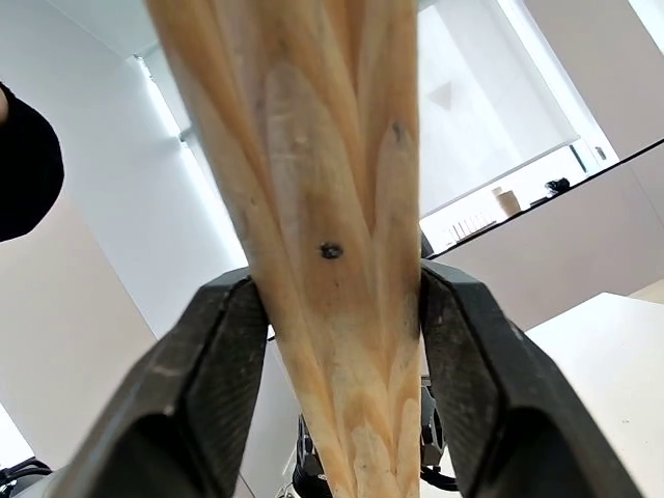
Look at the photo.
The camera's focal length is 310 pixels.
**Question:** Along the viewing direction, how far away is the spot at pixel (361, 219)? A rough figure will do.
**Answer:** 0.07 metres.

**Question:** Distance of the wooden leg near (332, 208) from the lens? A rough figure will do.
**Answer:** 0.07 metres.

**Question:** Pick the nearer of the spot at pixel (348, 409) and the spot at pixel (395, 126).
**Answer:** The spot at pixel (395, 126).

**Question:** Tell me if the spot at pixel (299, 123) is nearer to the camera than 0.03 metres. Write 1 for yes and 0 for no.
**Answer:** 0

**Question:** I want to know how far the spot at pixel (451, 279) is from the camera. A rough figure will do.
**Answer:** 0.07 metres.

